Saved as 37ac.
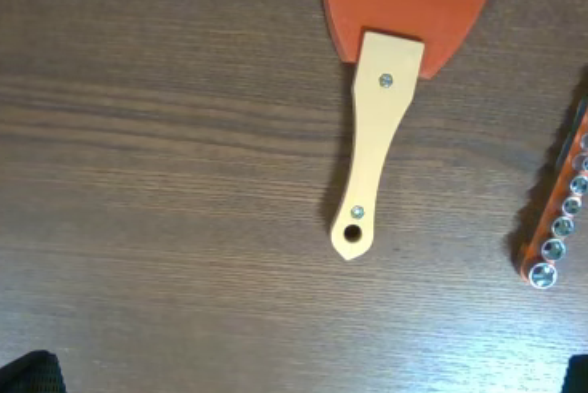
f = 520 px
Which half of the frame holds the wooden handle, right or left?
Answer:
right
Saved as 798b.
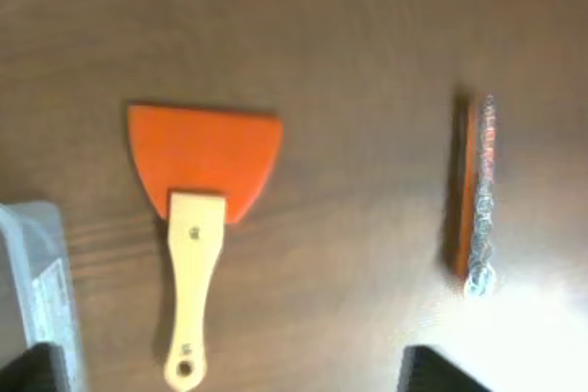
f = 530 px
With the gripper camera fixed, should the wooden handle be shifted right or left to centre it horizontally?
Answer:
right
